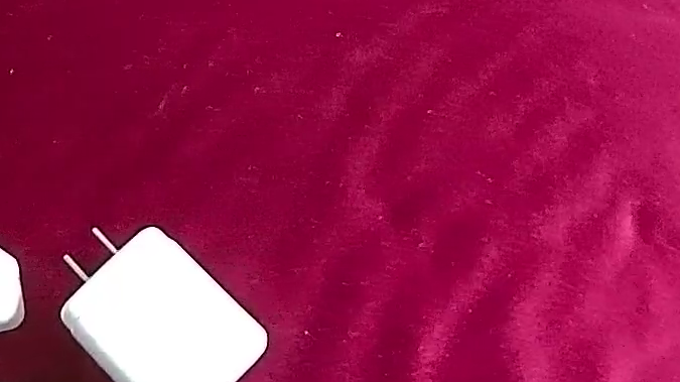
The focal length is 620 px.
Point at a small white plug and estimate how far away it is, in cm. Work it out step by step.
Position in the image: (153, 317)
Opposite edges: (102, 368), (201, 268)
Apparent span = √((201 - 102)² + (368 - 268)²) = 141 px
Actual span ≈ 4.2 cm
Distance = focal length × actual span / apparent span = 620 × 4.2 / 141 = 18.5 cm
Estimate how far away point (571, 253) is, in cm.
21.3
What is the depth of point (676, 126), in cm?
23.3
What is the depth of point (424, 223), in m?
0.214
